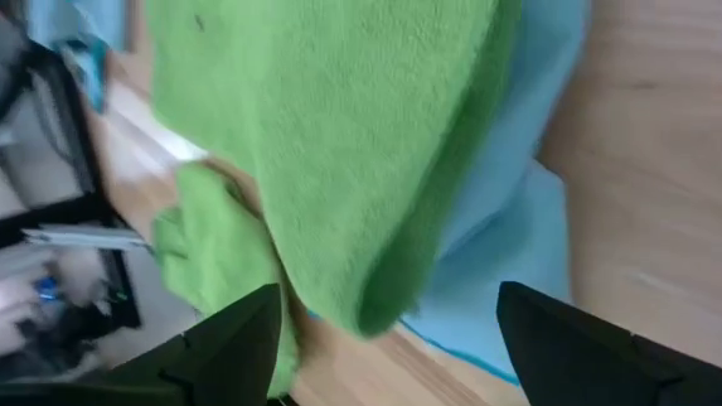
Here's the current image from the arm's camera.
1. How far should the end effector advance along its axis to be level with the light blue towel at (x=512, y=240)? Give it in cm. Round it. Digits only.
3
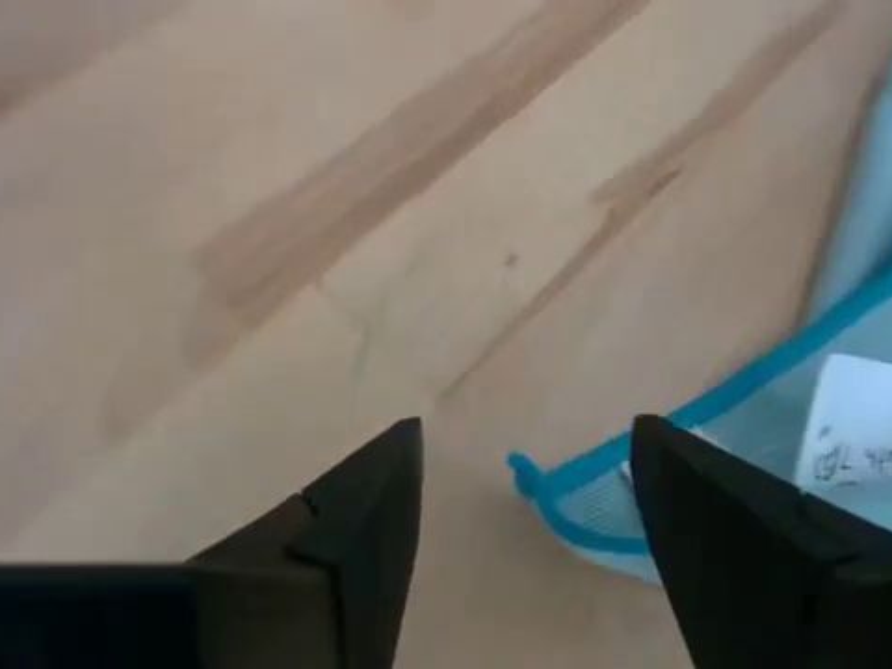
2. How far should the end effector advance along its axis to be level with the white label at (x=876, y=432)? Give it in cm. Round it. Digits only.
4
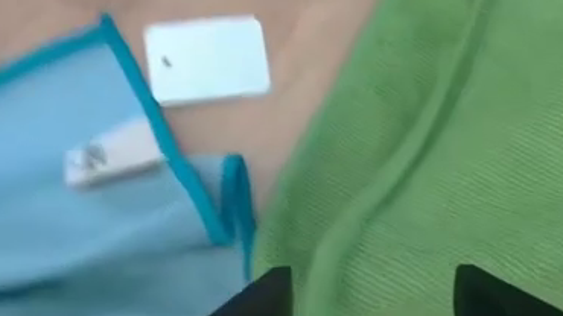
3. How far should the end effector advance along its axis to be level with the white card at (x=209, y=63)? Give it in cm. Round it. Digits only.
12
